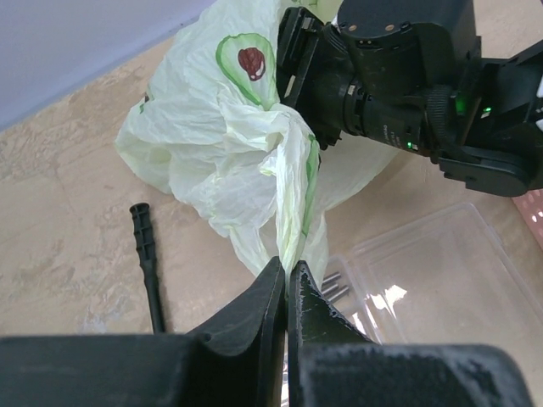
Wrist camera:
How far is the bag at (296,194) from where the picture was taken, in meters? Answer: 0.139 meters.
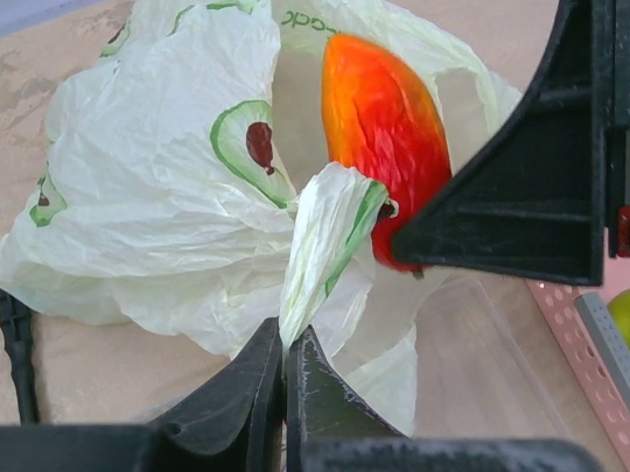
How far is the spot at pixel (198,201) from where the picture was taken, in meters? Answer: 0.206 meters.
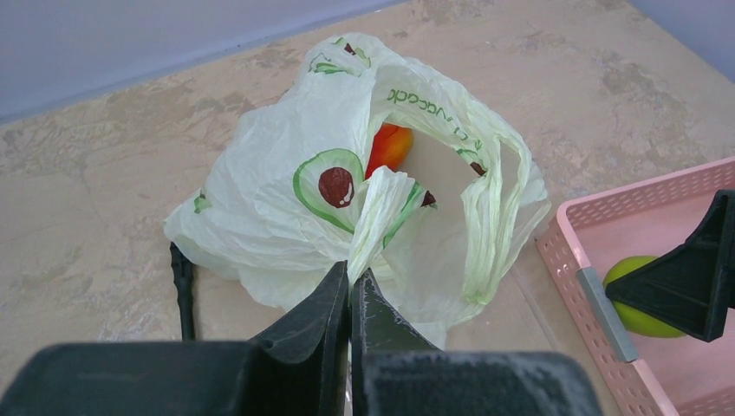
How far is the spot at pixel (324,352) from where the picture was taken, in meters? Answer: 0.073 meters.
